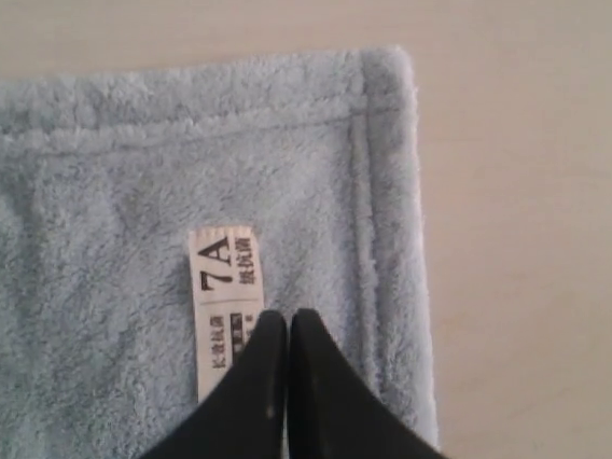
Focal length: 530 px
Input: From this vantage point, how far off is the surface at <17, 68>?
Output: roughly 15 cm
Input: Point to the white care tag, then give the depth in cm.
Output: <224, 306>, 16 cm
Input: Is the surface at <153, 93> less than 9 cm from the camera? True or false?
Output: false
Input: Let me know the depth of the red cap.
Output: not in the image
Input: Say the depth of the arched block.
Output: arched block not found
